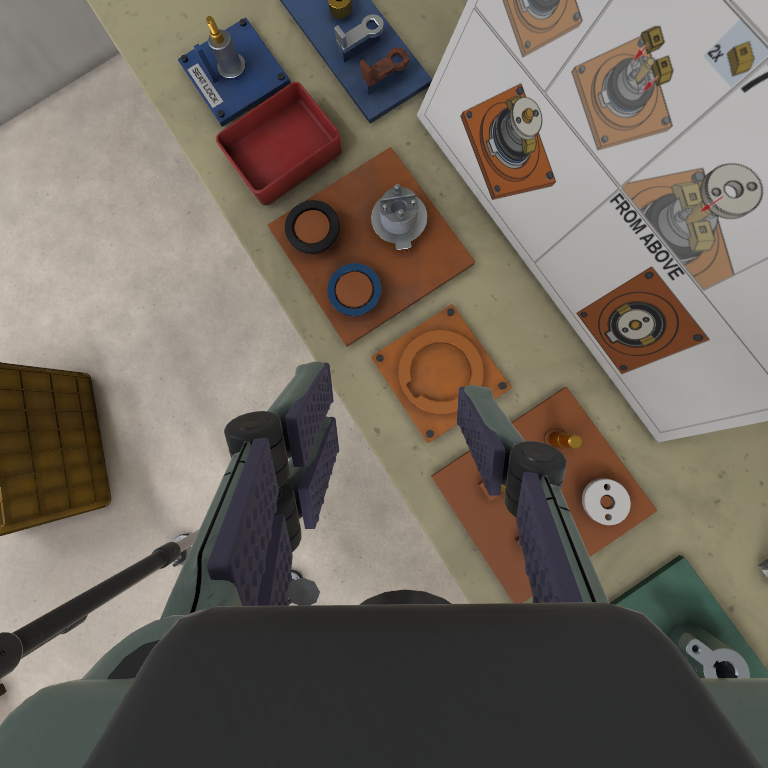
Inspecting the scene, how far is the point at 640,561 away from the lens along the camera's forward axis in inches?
12.23

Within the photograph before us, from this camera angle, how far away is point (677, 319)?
0.875ft

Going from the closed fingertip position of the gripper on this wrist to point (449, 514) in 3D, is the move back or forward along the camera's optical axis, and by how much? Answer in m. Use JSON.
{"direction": "forward", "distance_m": 0.191}

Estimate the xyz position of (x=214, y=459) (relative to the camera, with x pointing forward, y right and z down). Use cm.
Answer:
(116.0, -59.4, 26.5)

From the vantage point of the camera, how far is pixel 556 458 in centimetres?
9.3

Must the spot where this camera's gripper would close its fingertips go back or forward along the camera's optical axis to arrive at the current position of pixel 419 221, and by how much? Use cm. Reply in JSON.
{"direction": "forward", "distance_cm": 20.9}

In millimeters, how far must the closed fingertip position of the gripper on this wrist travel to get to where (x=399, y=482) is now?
212

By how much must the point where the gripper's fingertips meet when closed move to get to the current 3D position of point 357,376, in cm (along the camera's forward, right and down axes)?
(20.9, -3.2, -2.5)

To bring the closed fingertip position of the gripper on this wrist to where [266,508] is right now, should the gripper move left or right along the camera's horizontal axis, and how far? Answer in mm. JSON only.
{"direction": "left", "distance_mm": 33}

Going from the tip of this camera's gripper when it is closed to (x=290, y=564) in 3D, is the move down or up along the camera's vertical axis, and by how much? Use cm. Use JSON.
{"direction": "down", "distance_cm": 3.6}

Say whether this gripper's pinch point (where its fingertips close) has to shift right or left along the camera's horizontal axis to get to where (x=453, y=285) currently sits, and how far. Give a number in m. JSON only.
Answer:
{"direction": "right", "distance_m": 0.068}

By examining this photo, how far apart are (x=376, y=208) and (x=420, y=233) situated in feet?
0.18

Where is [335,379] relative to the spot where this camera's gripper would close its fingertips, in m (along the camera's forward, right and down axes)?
(0.210, -0.055, -0.022)

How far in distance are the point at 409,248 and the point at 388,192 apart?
55 millimetres

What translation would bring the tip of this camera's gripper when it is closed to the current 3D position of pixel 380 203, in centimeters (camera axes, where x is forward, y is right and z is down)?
(19.6, -0.8, -19.6)

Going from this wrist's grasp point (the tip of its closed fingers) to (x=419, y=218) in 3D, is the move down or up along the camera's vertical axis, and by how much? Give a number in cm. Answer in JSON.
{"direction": "up", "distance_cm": 18.8}

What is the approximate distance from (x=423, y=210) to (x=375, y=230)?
0.176 feet

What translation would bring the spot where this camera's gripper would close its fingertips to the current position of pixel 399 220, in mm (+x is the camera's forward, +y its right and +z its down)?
(189, 10, -175)

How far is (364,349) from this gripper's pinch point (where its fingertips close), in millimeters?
220

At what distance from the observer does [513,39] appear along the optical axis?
0.890 feet
